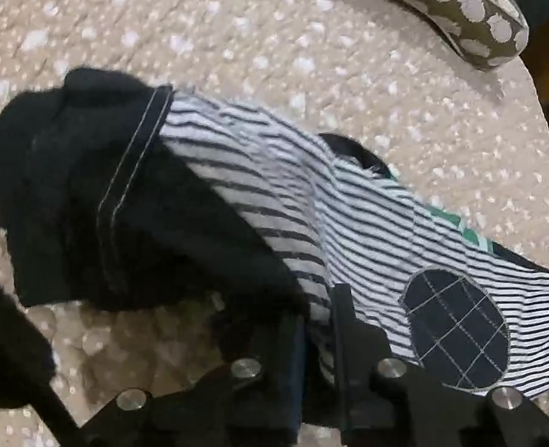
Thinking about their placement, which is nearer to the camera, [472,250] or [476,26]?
[472,250]

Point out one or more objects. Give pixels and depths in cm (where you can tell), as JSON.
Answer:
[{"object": "beige spotted bedspread", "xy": [79, 3], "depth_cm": 18.2}, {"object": "pants", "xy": [260, 214]}]

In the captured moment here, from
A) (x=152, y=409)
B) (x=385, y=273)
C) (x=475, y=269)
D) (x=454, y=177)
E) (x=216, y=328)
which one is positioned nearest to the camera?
(x=152, y=409)

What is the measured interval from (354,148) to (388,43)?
0.183m

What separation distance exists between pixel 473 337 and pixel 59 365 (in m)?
0.239

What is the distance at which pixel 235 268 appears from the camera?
125 millimetres

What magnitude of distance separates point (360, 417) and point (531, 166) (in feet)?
1.496

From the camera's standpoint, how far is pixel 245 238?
12.6 cm

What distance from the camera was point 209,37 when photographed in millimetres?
224

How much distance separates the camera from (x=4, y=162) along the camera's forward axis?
0.370 ft

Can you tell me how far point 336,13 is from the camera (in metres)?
0.298

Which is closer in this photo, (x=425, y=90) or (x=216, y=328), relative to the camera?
(x=216, y=328)

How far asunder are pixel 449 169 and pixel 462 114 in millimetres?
98

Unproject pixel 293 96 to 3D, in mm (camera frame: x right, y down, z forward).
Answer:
(12, -84, 237)

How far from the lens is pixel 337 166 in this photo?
20.5cm

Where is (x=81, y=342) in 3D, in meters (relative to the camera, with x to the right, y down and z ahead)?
(-0.082, 0.050, 0.136)

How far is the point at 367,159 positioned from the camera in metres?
0.218

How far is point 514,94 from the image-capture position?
18.10 inches
